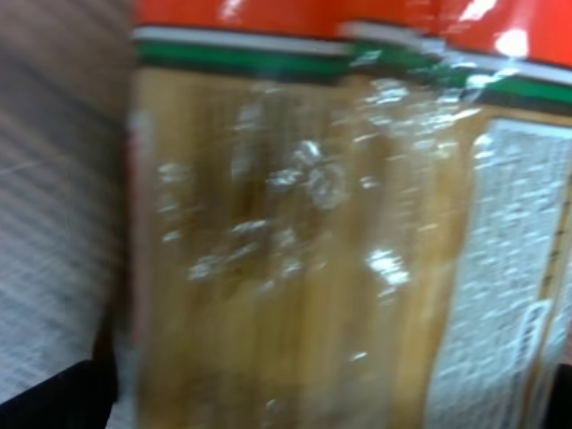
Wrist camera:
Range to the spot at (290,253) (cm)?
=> Roughly 6.4 centimeters
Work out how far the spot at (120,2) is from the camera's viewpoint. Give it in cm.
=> Roughly 8.3 centimeters
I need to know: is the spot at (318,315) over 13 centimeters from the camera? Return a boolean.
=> False
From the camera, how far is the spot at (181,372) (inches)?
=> Roughly 2.8 inches
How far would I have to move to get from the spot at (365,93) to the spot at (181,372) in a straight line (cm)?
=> Roughly 5.1 centimeters
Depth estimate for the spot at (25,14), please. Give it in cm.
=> Roughly 8.3 centimeters
